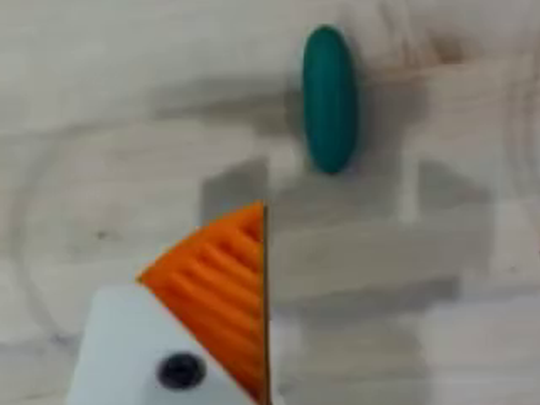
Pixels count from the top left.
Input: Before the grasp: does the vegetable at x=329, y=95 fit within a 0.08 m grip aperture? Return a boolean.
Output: True
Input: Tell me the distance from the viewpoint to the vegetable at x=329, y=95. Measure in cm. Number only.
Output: 37.6
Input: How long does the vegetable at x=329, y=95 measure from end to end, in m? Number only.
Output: 0.089
